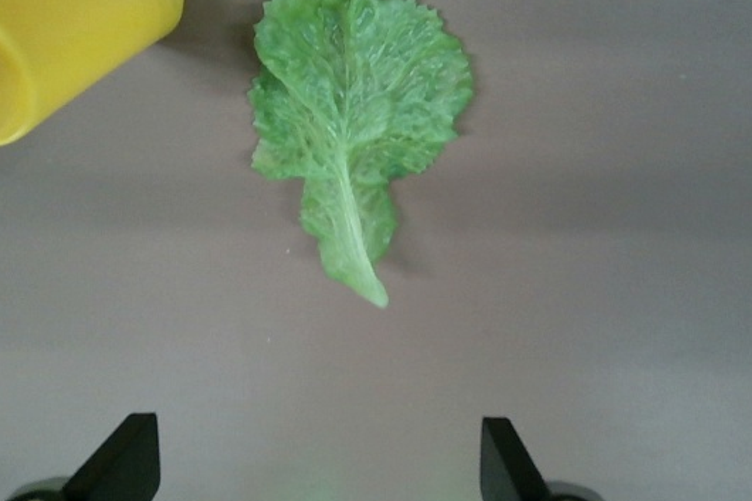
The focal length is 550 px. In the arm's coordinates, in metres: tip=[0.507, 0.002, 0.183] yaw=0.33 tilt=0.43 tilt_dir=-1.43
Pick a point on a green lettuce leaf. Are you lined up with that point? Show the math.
Green lettuce leaf: at (362, 88)
Going straight down, the gripper lands at: (363, 184)
Gap right in the picture ≈ -0.001 m
Gap up in the picture ≈ 0.054 m
Picture right, in the arm's axes = (cos(yaw), sin(yaw)) = (cos(0.33), sin(0.33)) = (0.946, 0.324)
Picture up, in the arm's axes = (-sin(yaw), cos(yaw)) = (-0.324, 0.946)
Move = gap right · picture right + gap up · picture up = -0.001 · (0.946, 0.324) + 0.054 · (-0.324, 0.946) = (-0.018, 0.051) m
Target = tip + move = (0.507, 0.002) + (-0.018, 0.051) = (0.489, 0.053) m
Distance to move = √((-0.018)² + 0.051²) = 0.054 m
Lined up (within 0.02 m)? 0.054 ≥ 0.02, so no
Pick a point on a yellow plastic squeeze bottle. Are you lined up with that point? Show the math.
Yellow plastic squeeze bottle: at (6, 43)
Going straight down, the gripper lands at: (363, 184)
Gap right in the picture ≈ -0.095 m
Gap up in the picture ≈ 0.101 m
Picture right, in the arm's axes = (cos(yaw), sin(yaw)) = (cos(0.33), sin(0.33)) = (0.946, 0.324)
Picture up, in the arm's axes = (-sin(yaw), cos(yaw)) = (-0.324, 0.946)
Move = gap right · picture right + gap up · picture up = -0.095 · (0.946, 0.324) + 0.101 · (-0.324, 0.946) = (-0.123, 0.065) m
Target = tip + move = (0.507, 0.002) + (-0.123, 0.065) = (0.384, 0.067) m
Distance to move = √((-0.123)² + 0.065²) = 0.139 m
Lined up (within 0.02 m)? 0.139 ≥ 0.02, so no
